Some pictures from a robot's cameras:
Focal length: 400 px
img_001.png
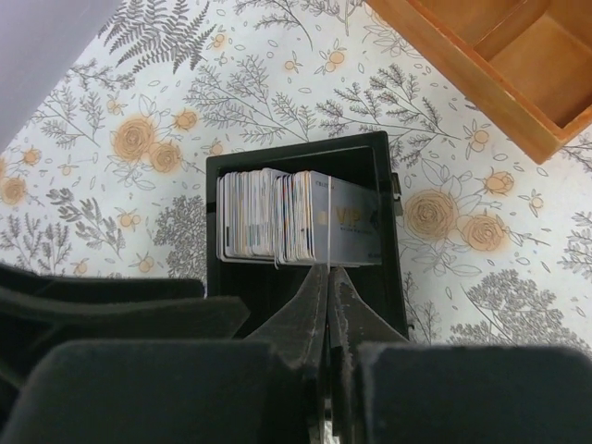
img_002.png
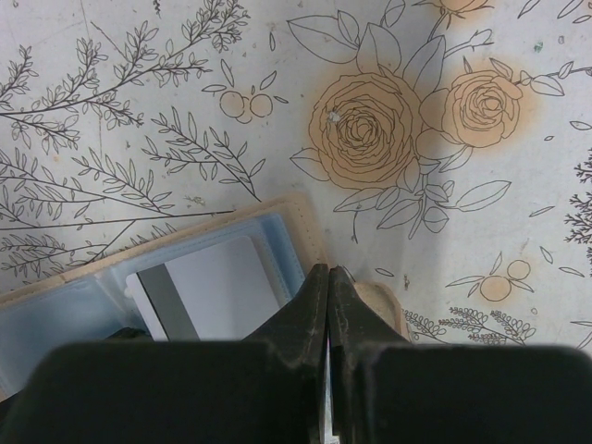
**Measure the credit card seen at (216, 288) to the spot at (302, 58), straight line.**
89 mm.

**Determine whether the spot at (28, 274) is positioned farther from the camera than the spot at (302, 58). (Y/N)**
Y.

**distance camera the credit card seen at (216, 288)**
156 mm.

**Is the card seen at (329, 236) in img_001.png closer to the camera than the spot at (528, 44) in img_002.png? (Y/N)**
N.

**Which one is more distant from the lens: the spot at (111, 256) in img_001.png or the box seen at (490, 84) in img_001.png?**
The spot at (111, 256) in img_001.png.

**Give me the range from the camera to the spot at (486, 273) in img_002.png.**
145 mm.

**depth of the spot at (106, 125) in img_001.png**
399 mm.

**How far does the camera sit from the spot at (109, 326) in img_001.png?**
155 mm.

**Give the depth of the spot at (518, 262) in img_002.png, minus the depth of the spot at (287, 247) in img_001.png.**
-97 mm.

